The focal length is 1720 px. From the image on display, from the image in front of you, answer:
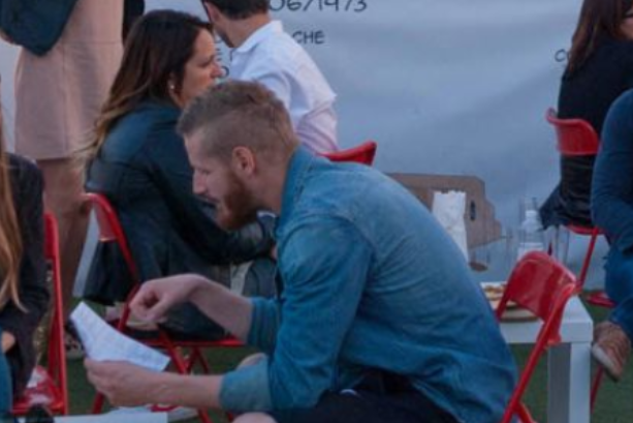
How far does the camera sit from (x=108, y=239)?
5.04 metres

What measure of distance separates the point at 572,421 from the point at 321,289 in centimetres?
172

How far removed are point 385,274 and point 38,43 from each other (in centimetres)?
335

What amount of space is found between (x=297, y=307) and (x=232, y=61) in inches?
108

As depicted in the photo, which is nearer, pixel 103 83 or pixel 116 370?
pixel 116 370

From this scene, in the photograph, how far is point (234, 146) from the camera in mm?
3546

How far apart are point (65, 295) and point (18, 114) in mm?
735

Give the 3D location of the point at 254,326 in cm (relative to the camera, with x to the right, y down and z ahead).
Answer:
(-14, 26, 394)

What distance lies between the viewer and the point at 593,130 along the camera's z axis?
21.1ft

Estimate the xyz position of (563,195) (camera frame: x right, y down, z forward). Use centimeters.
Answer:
(95, -6, 663)

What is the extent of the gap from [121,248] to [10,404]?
2.88 feet

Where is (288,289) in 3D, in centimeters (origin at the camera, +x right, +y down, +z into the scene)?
(-6, 16, 352)

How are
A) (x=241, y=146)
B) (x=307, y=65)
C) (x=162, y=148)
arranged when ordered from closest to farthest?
1. (x=241, y=146)
2. (x=162, y=148)
3. (x=307, y=65)

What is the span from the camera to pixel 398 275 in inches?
141

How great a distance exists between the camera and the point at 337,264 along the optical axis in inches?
137

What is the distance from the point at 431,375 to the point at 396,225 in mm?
345

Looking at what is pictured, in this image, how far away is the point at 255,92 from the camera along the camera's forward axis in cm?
361

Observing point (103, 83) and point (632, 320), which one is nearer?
point (632, 320)

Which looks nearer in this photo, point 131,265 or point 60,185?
point 131,265

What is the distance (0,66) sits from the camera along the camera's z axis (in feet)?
25.4

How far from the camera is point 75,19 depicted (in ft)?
21.7

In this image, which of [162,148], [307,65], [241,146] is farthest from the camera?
[307,65]

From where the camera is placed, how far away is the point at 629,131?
5.38 metres
